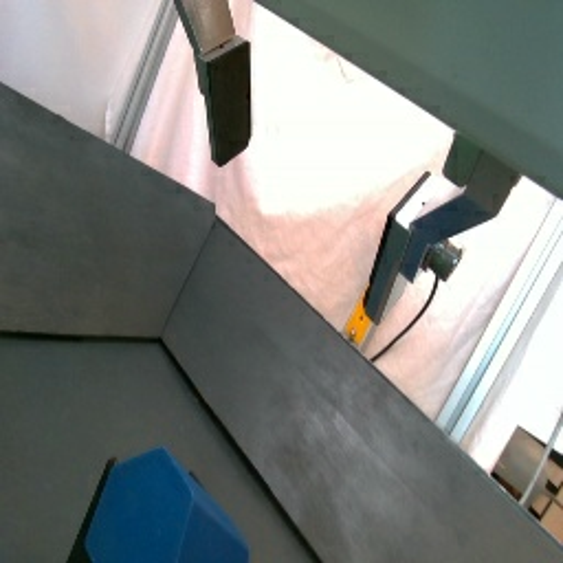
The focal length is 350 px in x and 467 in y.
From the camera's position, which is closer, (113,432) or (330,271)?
(113,432)

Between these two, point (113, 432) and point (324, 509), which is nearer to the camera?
point (113, 432)

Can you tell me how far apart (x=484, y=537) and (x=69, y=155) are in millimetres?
601

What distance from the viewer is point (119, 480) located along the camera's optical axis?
16.5 centimetres

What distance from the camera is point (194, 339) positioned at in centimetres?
51.8

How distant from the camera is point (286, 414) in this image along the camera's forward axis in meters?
0.458

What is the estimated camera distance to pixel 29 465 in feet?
0.896

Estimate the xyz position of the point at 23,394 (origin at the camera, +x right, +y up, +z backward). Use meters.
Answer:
(-0.234, -0.077, -0.316)

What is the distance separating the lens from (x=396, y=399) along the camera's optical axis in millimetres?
473

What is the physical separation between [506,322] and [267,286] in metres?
0.353

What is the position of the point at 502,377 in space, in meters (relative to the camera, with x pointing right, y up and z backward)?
(0.319, -0.098, -0.478)

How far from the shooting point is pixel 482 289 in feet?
1.724

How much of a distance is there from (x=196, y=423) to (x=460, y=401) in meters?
0.373

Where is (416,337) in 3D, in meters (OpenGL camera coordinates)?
(0.233, -0.066, -0.564)

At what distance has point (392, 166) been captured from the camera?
0.598 meters

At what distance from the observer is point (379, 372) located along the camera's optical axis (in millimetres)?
497

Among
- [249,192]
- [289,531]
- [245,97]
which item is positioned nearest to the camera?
[245,97]

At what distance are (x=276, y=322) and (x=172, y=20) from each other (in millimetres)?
759

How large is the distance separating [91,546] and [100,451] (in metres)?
0.189

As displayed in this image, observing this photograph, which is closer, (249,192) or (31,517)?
(31,517)

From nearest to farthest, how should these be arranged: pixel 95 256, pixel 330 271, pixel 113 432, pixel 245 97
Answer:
pixel 245 97, pixel 113 432, pixel 95 256, pixel 330 271

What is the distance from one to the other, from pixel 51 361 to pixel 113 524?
270mm

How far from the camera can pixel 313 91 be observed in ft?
2.274
